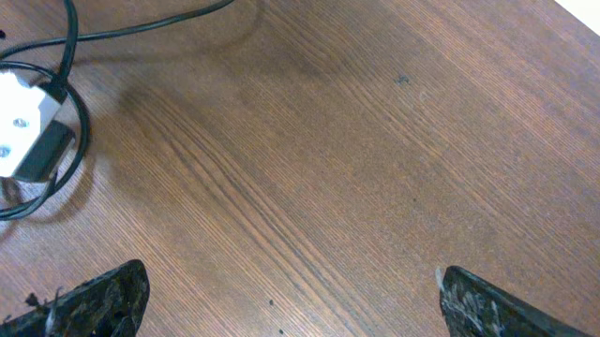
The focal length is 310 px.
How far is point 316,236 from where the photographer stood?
0.283 meters

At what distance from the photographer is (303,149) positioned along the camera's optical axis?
0.298m

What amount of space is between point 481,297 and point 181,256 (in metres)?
0.254

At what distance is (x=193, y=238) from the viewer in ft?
0.910

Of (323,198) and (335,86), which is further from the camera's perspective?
(335,86)

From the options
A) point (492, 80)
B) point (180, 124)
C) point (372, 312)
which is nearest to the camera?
point (372, 312)

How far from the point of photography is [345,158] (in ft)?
0.977

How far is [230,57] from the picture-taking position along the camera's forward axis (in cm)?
31.1

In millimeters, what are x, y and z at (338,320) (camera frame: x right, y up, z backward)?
(37, -136, -270)

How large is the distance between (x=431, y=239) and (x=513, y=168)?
114 mm

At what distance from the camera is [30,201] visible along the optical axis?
272 millimetres

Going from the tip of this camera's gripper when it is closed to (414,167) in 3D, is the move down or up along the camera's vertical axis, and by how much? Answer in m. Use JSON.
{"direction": "up", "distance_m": 0.036}

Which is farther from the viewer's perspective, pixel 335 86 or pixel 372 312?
pixel 335 86

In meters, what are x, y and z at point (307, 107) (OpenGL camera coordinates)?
(0.010, 0.061, -0.305)

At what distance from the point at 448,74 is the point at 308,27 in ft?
0.512

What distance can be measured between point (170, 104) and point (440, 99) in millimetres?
274

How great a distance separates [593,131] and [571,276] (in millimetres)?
153

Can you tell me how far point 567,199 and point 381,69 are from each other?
0.228 m

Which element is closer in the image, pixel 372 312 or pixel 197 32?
pixel 372 312

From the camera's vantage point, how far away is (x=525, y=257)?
0.289 metres

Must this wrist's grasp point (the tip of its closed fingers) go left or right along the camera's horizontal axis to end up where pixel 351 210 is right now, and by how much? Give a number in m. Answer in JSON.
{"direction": "right", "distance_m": 0.051}

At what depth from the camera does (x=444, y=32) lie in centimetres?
32.9

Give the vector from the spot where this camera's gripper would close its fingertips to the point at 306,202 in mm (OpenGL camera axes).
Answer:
(9, 2, -193)

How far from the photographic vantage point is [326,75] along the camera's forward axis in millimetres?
313

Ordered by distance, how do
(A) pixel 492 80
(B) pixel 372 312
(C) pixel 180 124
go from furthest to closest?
1. (A) pixel 492 80
2. (C) pixel 180 124
3. (B) pixel 372 312

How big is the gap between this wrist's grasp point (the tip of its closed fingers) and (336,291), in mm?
199

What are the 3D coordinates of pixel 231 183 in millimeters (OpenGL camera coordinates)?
(-62, -15, -288)
